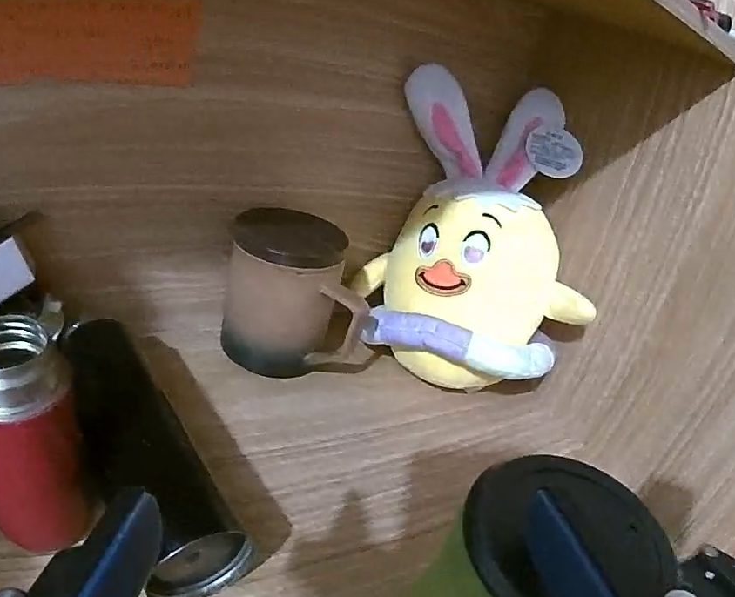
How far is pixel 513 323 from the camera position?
41.5 centimetres

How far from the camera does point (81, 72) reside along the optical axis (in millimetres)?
311

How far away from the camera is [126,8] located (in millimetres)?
303

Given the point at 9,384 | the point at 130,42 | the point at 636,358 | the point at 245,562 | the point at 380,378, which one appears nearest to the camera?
the point at 9,384

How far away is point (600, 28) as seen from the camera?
16.14 inches

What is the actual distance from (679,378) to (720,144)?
0.610 ft

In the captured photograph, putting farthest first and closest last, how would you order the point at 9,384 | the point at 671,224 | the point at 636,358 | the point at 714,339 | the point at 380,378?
the point at 380,378, the point at 636,358, the point at 671,224, the point at 714,339, the point at 9,384

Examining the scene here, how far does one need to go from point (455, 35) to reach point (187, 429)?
1.298 feet

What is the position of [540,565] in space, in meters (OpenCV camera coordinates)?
(0.037, 0.055, 0.097)

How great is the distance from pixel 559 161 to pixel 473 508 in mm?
399

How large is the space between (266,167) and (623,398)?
14.13 inches

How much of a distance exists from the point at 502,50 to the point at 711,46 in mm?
219

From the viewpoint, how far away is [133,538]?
0.092m

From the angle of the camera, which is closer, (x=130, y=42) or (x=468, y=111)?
(x=130, y=42)

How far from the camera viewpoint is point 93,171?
1.159ft

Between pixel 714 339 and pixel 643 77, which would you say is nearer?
pixel 714 339

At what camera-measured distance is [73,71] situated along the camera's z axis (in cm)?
30.8

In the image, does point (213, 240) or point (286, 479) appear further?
point (213, 240)

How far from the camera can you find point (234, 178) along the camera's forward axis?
1.370 ft

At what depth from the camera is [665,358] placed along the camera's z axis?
38.4 cm

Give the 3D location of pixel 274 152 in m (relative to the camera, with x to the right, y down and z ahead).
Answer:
(-0.074, -0.120, 0.422)

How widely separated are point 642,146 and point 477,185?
148 millimetres

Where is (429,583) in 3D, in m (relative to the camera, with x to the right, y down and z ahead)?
(0.017, 0.075, 0.128)
